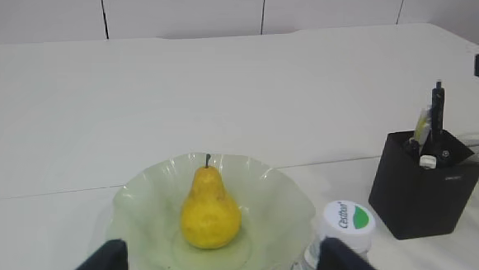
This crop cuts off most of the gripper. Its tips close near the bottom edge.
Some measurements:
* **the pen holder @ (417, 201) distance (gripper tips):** 38.4cm
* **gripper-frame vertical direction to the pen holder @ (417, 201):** down
